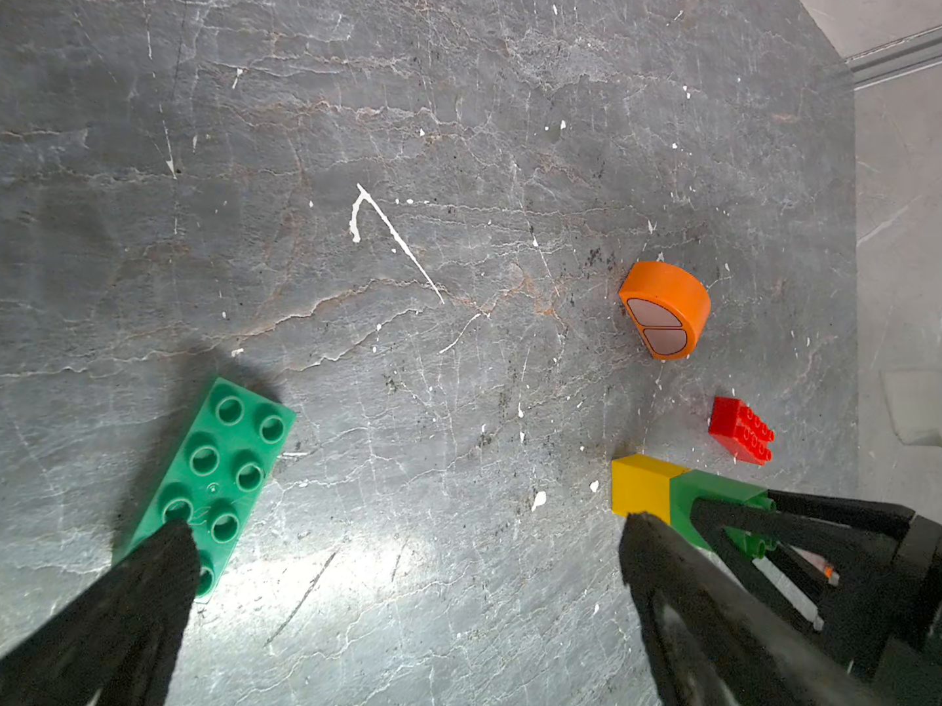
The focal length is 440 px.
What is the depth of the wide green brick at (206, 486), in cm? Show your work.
Actual size ≈ 3.2 cm
Opposite edges: (167, 467), (253, 510)
Size in the image = √((253 - 167)² + (510 - 467)²) = 96 px
Depth = focal length · actual size / size in the image = 440 · 3.2 / 96 = 14.7 cm
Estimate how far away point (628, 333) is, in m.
0.31
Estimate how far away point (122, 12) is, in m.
0.15
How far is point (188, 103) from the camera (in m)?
0.17
